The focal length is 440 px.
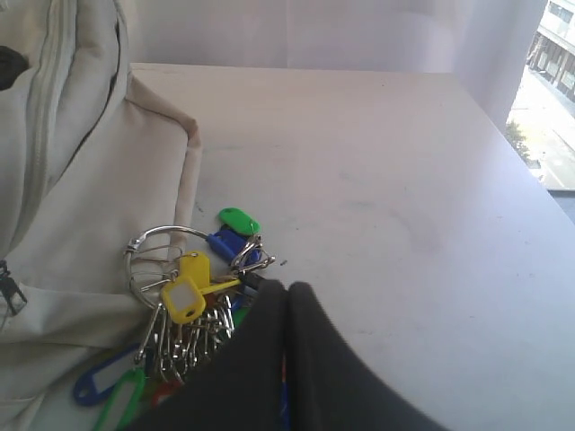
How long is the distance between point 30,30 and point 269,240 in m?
0.222

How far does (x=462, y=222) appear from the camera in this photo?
0.400 meters

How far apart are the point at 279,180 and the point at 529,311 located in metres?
0.242

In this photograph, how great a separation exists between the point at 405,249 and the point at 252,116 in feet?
0.924

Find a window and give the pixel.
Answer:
(557, 81)

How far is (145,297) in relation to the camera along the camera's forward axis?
0.284 meters

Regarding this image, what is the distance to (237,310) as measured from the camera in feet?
1.005

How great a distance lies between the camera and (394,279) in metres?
0.342

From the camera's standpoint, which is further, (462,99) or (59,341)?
(462,99)

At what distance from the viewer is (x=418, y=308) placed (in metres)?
0.320

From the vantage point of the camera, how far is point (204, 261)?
1.039 feet

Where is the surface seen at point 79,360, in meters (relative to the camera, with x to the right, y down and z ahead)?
(-0.123, 0.098, 0.266)

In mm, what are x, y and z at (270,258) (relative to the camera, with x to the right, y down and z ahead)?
(-12, 49, 350)

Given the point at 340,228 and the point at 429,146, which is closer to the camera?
the point at 340,228

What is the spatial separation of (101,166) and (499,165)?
0.398 m

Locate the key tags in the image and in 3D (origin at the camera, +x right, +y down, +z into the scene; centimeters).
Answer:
(194, 296), at (-5.7, 6.3, 27.7)

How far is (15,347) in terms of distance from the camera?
25.5cm

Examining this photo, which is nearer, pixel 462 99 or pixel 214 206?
pixel 214 206

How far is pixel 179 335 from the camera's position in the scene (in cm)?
27.6
